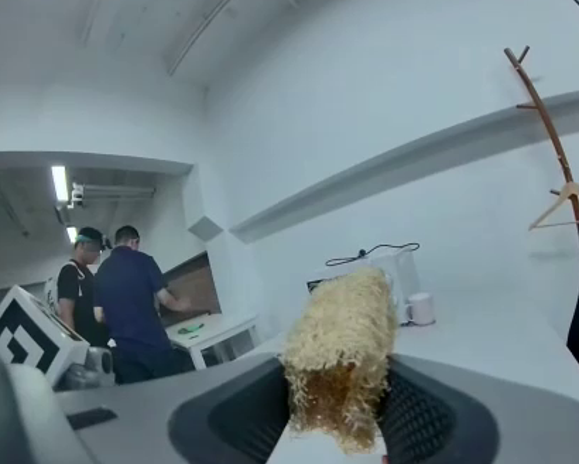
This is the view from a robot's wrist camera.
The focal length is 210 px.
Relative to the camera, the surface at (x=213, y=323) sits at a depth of 161.0 cm.
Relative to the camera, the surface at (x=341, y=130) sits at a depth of 113.2 cm.
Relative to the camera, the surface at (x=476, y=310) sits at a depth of 49.9 cm.
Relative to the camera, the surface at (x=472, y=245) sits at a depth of 79.2 cm.
